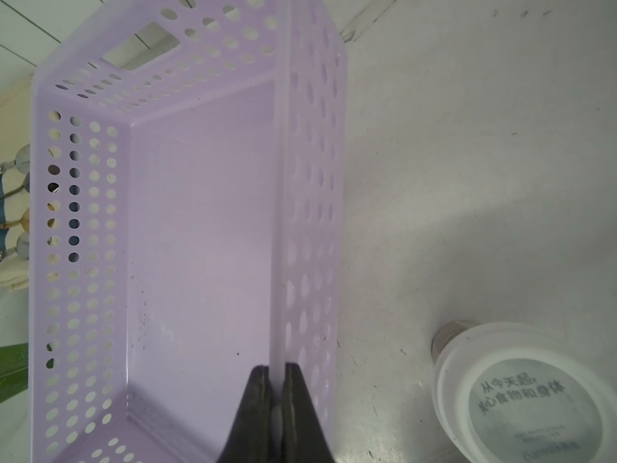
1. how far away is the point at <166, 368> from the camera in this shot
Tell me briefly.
Seen from the camera, the point at <166, 368> lies at a depth of 7.8 in.
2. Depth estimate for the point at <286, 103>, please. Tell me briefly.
The z-distance from the camera to the point at <286, 103> is 3.3 in.
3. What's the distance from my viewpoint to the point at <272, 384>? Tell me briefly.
In camera coordinates, the point at <272, 384> has a depth of 3.2 in.
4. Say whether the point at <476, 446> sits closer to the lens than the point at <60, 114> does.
Yes.
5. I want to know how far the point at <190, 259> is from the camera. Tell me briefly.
In camera coordinates, the point at <190, 259> has a depth of 7.3 in.
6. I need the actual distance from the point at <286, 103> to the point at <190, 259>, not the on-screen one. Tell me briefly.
Going straight from the point at <286, 103> to the point at <190, 259> covers 5.7 in.
